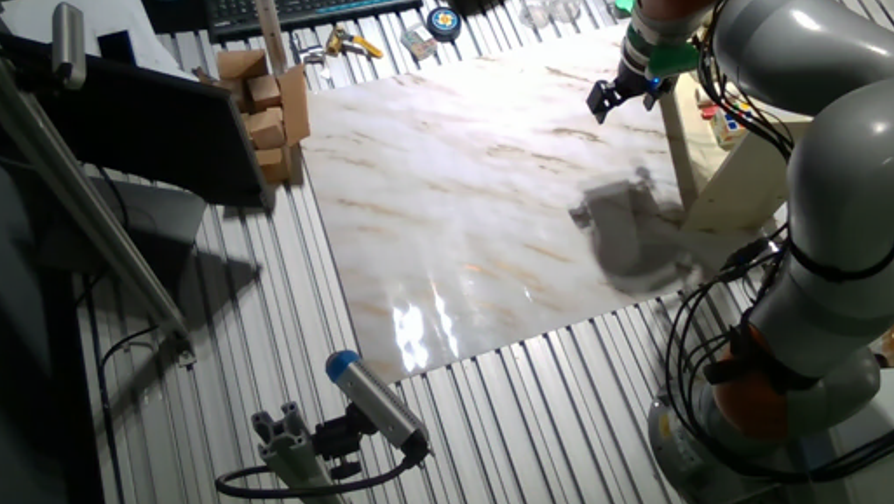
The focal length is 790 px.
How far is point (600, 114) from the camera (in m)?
1.307
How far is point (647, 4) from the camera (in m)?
1.055
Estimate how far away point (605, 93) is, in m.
1.238
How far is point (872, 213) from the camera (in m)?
0.724
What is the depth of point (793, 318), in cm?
89.5
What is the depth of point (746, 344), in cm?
95.4
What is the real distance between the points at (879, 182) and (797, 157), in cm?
8.1
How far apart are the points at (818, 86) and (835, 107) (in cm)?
9.8
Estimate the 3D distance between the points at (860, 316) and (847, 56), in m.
0.274
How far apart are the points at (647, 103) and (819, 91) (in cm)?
52.0
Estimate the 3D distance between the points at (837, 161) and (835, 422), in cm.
41.0
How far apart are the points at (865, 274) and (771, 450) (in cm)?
31.6
